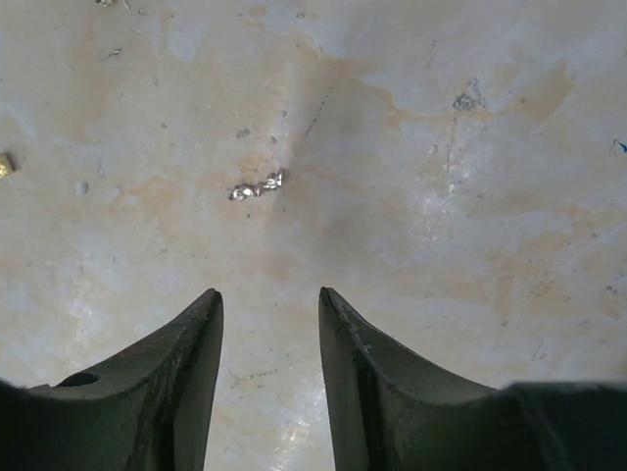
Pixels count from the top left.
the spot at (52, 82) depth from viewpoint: 17 centimeters
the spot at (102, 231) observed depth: 20 centimeters
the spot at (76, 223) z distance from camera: 20 centimeters
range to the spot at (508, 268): 19 centimeters
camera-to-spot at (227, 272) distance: 20 centimeters
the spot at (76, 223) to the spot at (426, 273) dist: 17 centimeters
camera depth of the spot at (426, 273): 19 centimeters
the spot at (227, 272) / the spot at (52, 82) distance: 11 centimeters
